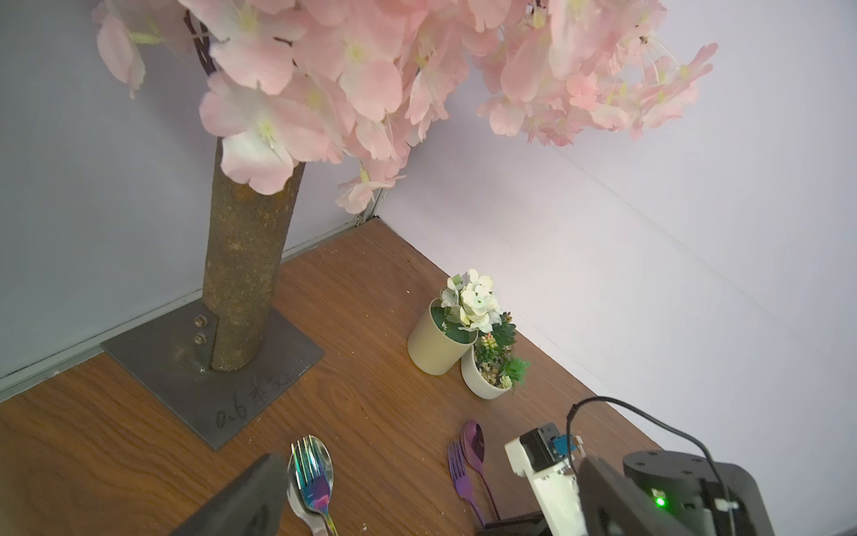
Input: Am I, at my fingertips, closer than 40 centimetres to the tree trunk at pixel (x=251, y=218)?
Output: yes
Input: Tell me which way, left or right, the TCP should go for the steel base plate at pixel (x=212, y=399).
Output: Left, as far as I can tell.
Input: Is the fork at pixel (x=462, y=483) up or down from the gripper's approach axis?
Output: In the gripper frame, the vertical direction toward the fork at pixel (x=462, y=483) is down.
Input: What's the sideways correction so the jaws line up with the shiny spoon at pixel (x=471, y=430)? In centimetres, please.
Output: 5.6 centimetres right, approximately.
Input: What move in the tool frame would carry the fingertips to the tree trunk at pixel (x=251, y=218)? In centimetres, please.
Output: Using the gripper's own axes, the move from the fingertips to the tree trunk at pixel (x=251, y=218) is 11.6 centimetres left, 3.8 centimetres up and 13.2 centimetres forward.
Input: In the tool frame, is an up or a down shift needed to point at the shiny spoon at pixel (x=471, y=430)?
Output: In the end effector's frame, the vertical direction toward the shiny spoon at pixel (x=471, y=430) is down.
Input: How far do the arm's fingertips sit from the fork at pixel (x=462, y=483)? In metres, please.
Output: I estimate 0.318 metres.
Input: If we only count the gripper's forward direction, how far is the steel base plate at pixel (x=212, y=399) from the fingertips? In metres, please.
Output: 0.150 metres or so.
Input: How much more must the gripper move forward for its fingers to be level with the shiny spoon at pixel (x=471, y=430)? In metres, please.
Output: Roughly 0.216 metres.
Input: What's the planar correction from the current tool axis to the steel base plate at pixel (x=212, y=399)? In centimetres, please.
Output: It's 20.7 centimetres left and 12.9 centimetres down in the gripper's frame.
